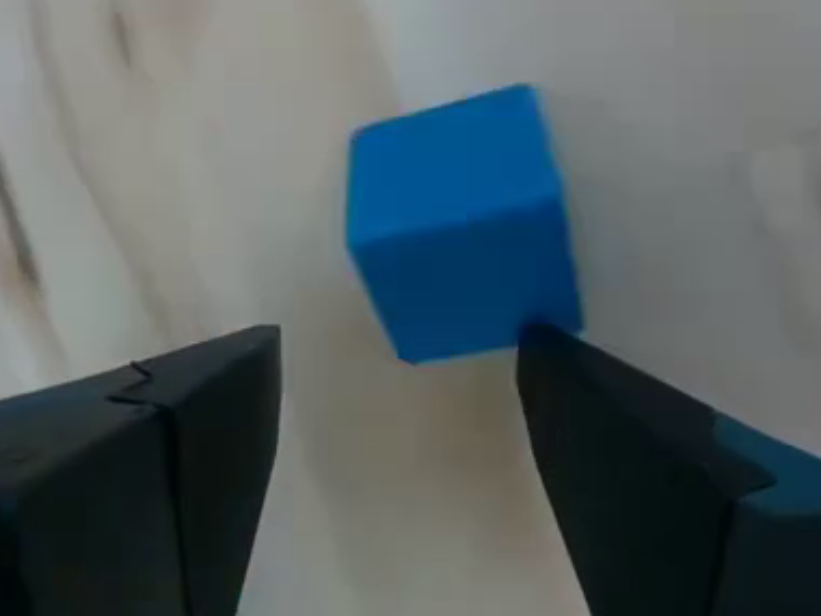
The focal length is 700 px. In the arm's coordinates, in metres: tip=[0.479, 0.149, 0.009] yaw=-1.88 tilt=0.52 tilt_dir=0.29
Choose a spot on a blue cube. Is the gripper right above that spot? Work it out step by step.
Blue cube: at (454, 186)
Where the gripper would land: (400, 357)
Offset right in the picture ≈ 0.011 m
Offset up in the picture ≈ 0.025 m
Picture right, in the arm's axes = (cos(yaw), sin(yaw)) = (cos(-1.88), sin(-1.88)) = (-0.304, -0.953)
Picture up, in the arm's axes = (-sin(yaw), cos(yaw)) = (0.953, -0.304)
Move = offset right * picture right + offset up * picture up = 0.011 * (-0.304, -0.953) + 0.025 * (0.953, -0.304) = (0.020, -0.018) m
Goal = tip + move = (0.479, 0.149) + (0.020, -0.018) = (0.499, 0.131) m
Length of the move = sqrt(0.020^2 + (-0.018)^2) = 0.027 m
Lined up (within 0.02 m)? 0.027 >= 0.02, so no
